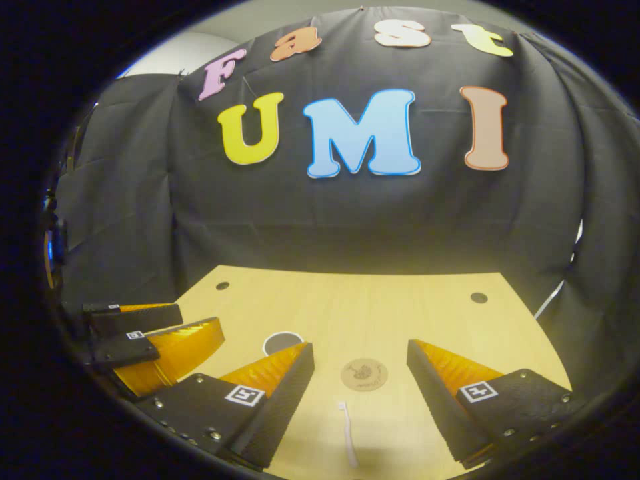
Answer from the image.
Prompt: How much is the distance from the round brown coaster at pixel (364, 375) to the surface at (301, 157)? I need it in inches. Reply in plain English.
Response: Just about 25.7 inches.

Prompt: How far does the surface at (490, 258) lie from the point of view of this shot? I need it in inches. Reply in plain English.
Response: Depth: 20.8 inches.

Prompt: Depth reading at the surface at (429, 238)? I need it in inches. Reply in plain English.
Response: The depth is 22.8 inches.

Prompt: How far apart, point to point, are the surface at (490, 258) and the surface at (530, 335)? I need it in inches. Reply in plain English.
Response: I get 12.7 inches.

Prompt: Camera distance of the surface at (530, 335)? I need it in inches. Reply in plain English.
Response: 10.6 inches from the camera.

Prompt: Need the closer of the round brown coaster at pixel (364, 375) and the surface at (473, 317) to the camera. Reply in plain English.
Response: Closer: the round brown coaster at pixel (364, 375)

